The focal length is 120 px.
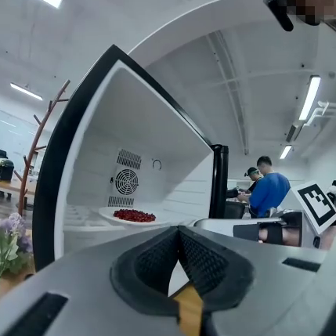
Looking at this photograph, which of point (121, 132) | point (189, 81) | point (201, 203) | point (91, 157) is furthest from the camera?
point (189, 81)

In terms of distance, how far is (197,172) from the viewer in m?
0.41

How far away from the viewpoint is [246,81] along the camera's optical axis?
1.84 meters

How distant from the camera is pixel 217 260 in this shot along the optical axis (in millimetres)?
58

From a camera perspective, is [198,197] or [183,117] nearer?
[183,117]

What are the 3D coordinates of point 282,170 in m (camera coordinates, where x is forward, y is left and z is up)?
(3.945, -5.052, -0.076)

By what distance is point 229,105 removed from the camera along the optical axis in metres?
2.60

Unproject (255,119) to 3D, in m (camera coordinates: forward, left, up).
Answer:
(2.806, -2.503, 1.434)

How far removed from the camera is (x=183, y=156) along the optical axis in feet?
1.42

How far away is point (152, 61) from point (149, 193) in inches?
45.26

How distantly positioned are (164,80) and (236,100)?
1.76m

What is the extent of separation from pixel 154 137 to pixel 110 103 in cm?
15.4

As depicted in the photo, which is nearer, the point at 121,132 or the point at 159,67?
the point at 121,132

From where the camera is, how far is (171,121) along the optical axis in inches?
10.11

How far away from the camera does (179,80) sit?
2268 mm

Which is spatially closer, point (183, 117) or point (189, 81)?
point (183, 117)

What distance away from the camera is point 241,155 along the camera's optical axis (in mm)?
4972

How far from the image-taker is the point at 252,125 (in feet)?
9.98

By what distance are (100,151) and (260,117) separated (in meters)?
3.94

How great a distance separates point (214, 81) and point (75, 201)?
9.601 feet

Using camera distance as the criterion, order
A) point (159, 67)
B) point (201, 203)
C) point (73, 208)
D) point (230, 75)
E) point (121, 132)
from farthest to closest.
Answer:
point (159, 67) → point (230, 75) → point (201, 203) → point (121, 132) → point (73, 208)

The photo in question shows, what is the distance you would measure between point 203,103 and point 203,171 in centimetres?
301.7

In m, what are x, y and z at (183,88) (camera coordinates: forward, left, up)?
(2.435, -0.346, 1.861)
